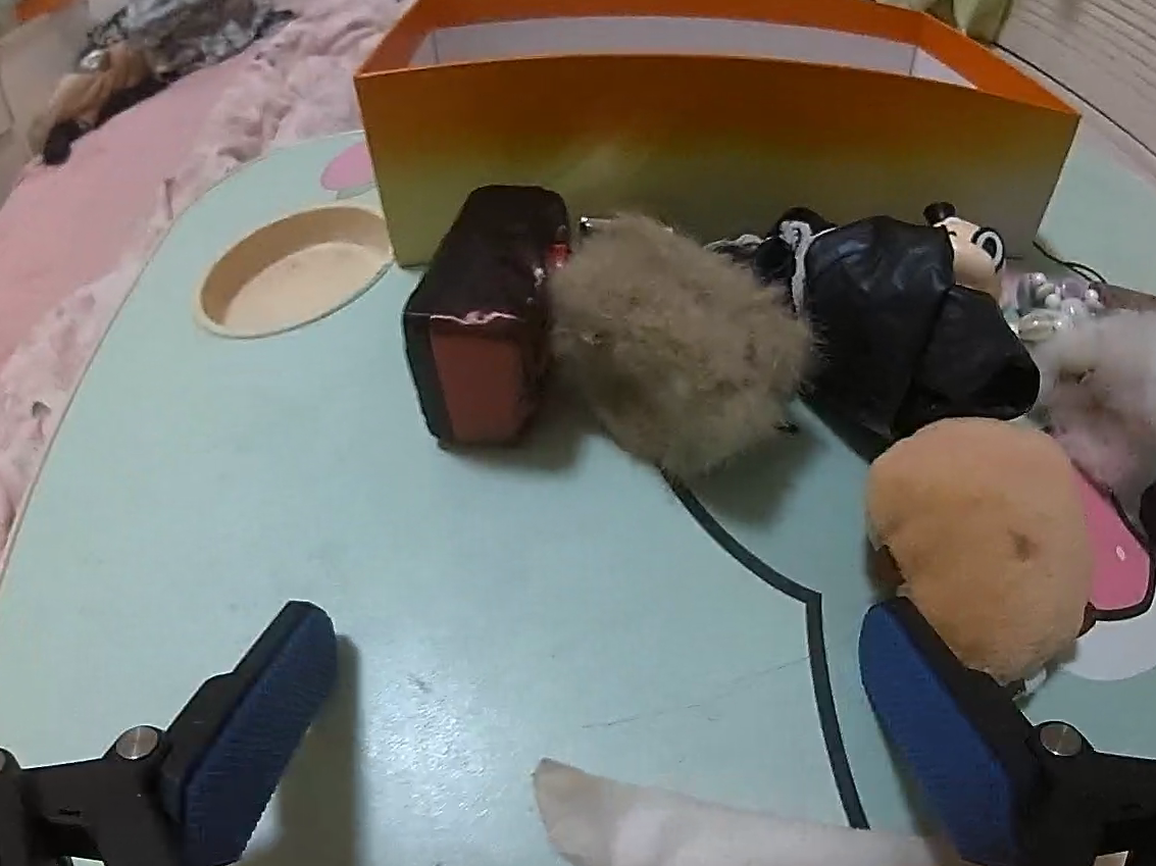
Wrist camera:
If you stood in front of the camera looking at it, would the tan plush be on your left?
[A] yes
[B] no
A
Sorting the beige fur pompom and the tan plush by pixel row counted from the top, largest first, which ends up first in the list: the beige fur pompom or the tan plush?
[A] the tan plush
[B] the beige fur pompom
A
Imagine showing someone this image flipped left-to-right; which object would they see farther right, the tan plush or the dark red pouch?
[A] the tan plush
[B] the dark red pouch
B
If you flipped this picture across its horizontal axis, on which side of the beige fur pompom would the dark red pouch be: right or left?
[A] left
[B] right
A
